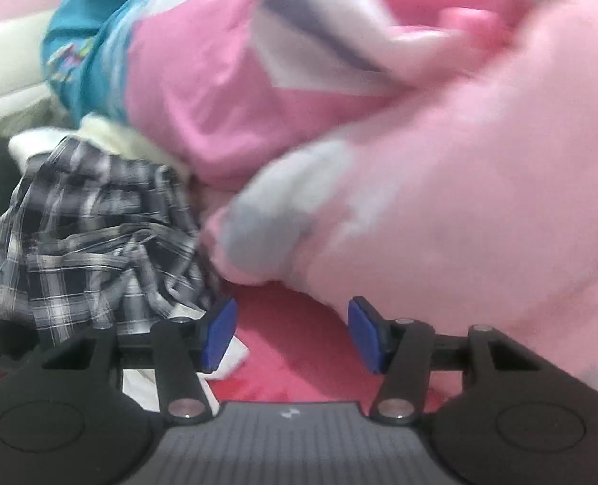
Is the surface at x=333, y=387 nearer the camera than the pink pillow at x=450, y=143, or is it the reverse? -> the pink pillow at x=450, y=143
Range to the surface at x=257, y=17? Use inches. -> approx. 10.0 inches
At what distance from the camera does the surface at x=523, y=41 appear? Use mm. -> approx. 176 millimeters
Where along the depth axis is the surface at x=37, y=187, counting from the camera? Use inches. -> approx. 12.5 inches
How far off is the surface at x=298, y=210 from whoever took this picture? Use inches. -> approx. 10.6 inches
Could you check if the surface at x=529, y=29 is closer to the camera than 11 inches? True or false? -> true
